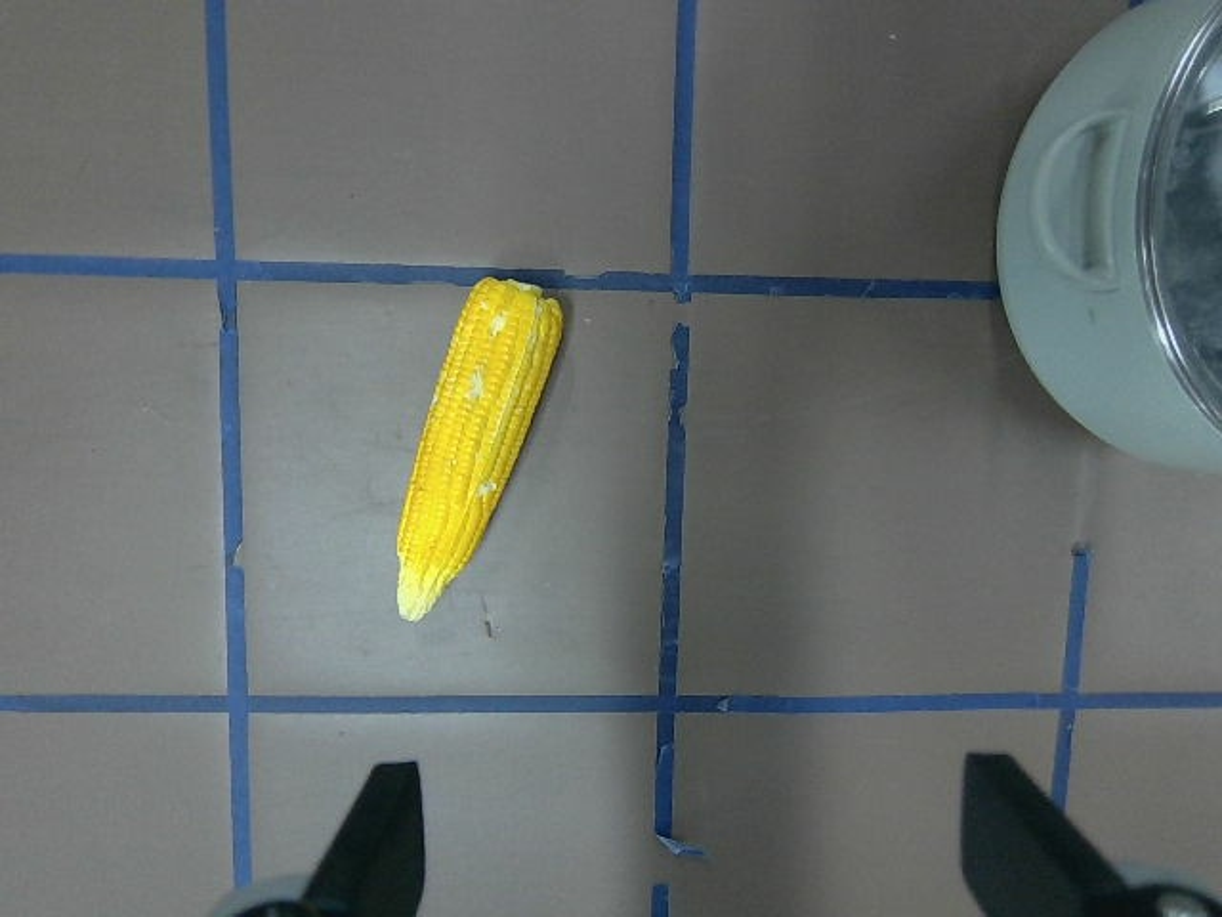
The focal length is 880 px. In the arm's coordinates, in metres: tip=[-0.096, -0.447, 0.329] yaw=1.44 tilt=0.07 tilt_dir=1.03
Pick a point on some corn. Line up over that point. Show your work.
Corn: pixel (506, 335)
Going straight down, the gripper lands at: (601, 486)
Offset right in the image ≈ -0.047 m
Offset up in the image ≈ 0.084 m
Image right, in the arm's axes = (cos(yaw), sin(yaw)) = (cos(1.44), sin(1.44)) = (0.130, 0.991)
Image up, in the arm's axes = (-sin(yaw), cos(yaw)) = (-0.991, 0.130)
Move = offset right × image right + offset up × image up = -0.047 × (0.130, 0.991) + 0.084 × (-0.991, 0.130) = (-0.089, -0.036) m
Target = tip + move = (-0.096, -0.447) + (-0.089, -0.036) = (-0.185, -0.483) m
Length of the move = √((-0.089)² + (-0.036)²) = 0.096 m
Lined up to begin with (within 0.02 m)? 0.096 ≥ 0.02, so no
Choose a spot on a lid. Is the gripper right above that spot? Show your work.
Lid: pixel (1180, 170)
Going straight down, the gripper lands at: (601, 486)
Offset right in the image ≈ 0.236 m
Offset up in the image ≈ 0.146 m
Image right, in the arm's axes = (cos(yaw), sin(yaw)) = (cos(1.44), sin(1.44)) = (0.130, 0.991)
Image up, in the arm's axes = (-sin(yaw), cos(yaw)) = (-0.991, 0.130)
Move = offset right × image right + offset up × image up = 0.236 × (0.130, 0.991) + 0.146 × (-0.991, 0.130) = (-0.114, 0.253) m
Target = tip + move = (-0.096, -0.447) + (-0.114, 0.253) = (-0.210, -0.194) m
Length of the move = √((-0.114)² + 0.253²) = 0.277 m
Lined up (within 0.02 m)? 0.277 ≥ 0.02, so no
